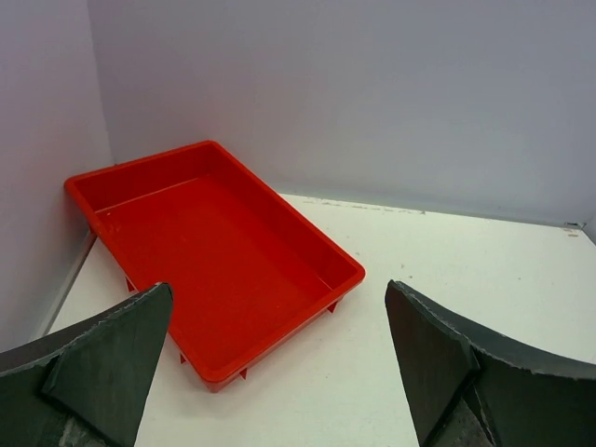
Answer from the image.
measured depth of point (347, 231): 30 in
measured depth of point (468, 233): 32 in
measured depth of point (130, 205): 27 in
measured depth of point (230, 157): 29 in
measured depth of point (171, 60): 26 in
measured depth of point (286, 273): 25 in
